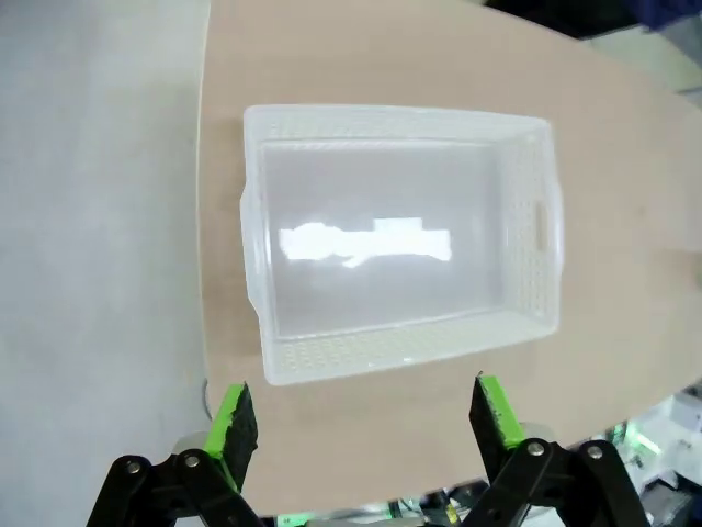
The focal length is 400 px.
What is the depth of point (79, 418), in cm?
100.6
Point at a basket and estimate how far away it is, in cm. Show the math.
Position in the image: (400, 354)
Opposite edges: (402, 107), (402, 366)
Size in the image = 366 − 107 = 259 px
Real size ≈ 21.2 cm
Depth = focal length × real size / size in the image = 400 × 21.2 / 259 = 32.7 cm
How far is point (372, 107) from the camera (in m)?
0.292
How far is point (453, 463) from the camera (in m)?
0.438
